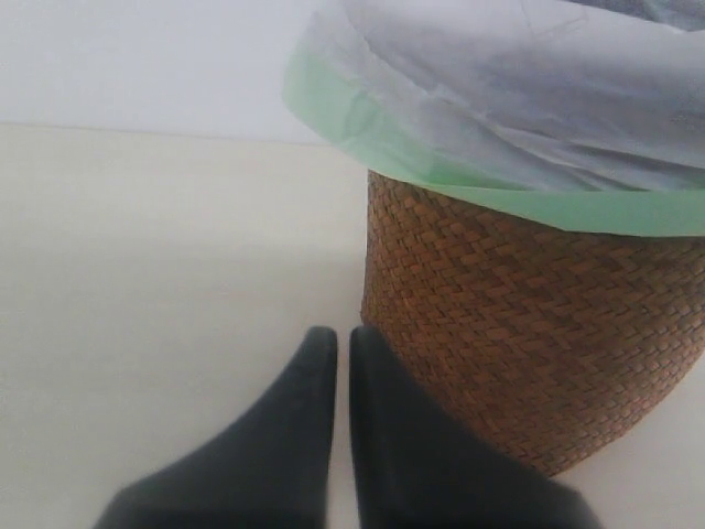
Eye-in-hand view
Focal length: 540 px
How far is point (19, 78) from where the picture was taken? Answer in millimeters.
604

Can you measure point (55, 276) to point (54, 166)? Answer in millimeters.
191

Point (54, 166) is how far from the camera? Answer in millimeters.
565

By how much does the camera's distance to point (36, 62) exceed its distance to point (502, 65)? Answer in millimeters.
426

